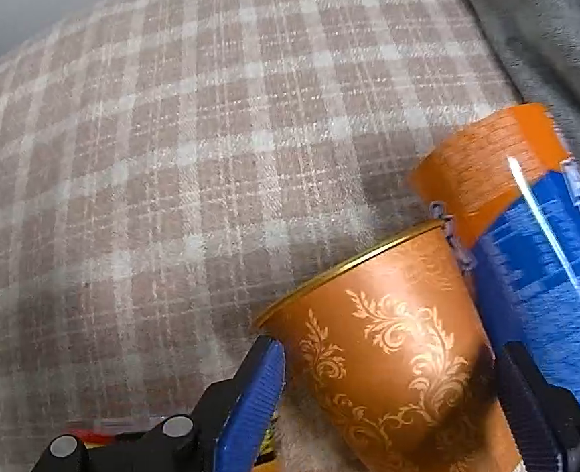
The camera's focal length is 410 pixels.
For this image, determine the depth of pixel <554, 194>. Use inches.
Approx. 4.3 inches.
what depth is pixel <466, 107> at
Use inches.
Approx. 7.5 inches.
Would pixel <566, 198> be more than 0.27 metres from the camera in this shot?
No.
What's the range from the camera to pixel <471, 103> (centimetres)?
Approx. 19.1 centimetres.
